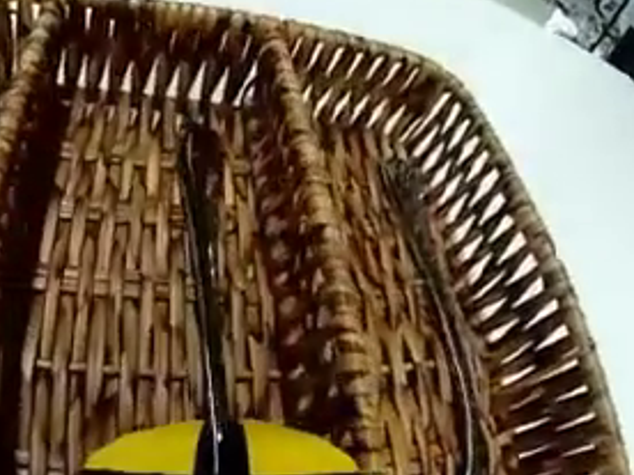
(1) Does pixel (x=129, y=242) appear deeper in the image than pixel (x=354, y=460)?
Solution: Yes.
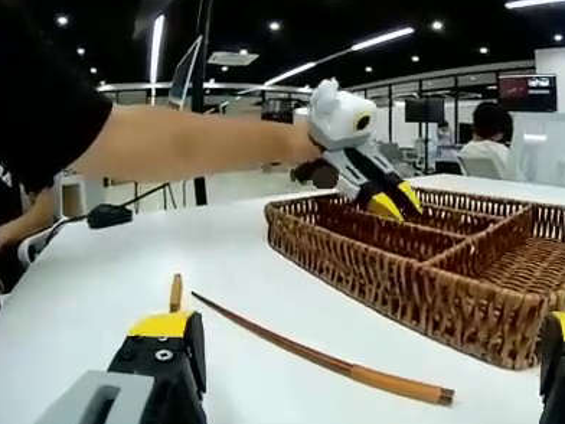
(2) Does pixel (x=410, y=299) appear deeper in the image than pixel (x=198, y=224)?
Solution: No.
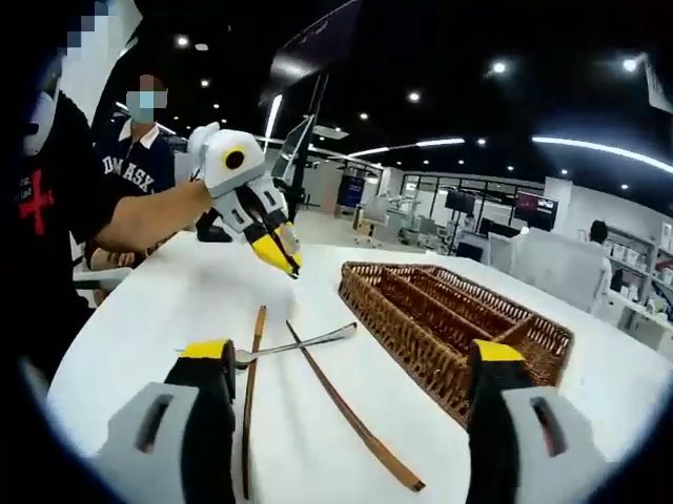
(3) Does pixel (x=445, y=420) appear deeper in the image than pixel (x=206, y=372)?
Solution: Yes.
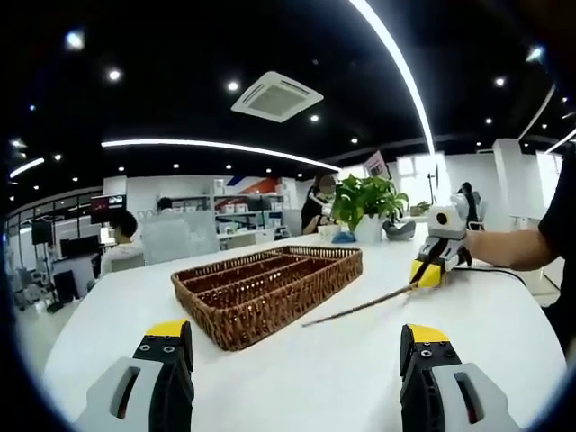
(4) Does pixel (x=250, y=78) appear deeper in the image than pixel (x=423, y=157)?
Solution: No.
